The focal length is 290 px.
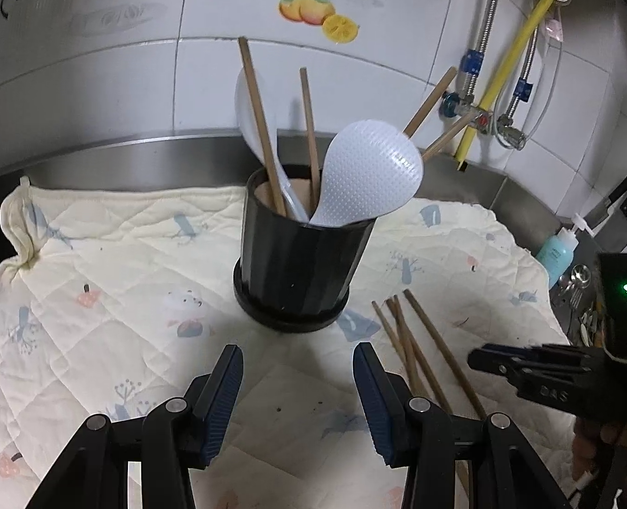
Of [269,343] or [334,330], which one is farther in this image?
[334,330]

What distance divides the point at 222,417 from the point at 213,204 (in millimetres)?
275

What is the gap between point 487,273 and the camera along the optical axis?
38.5 cm

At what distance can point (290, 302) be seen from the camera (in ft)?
0.740

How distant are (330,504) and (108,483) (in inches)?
6.31

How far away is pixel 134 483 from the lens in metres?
0.113

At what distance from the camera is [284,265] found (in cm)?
20.1

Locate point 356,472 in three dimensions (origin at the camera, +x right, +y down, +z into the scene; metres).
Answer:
(0.033, 0.153, 0.158)

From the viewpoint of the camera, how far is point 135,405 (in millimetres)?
156

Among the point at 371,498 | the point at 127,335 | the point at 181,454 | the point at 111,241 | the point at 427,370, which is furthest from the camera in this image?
the point at 111,241

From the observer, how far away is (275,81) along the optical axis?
280 millimetres

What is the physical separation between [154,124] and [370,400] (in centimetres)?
32.3

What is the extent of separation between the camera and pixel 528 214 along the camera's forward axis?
48.2 centimetres

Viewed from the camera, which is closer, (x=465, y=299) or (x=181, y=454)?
(x=181, y=454)

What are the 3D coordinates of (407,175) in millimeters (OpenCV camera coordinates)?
(63, -54, 180)

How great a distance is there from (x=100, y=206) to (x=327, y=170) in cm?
24.9

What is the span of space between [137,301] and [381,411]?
235 mm

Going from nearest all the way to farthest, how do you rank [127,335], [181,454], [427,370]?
[181,454] → [127,335] → [427,370]

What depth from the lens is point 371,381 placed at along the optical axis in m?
0.092

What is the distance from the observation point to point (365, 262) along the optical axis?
1.112 feet

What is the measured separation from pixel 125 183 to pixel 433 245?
415mm

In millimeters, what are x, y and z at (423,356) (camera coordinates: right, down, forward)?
(106, 96, 246)

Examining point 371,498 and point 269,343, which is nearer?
point 371,498
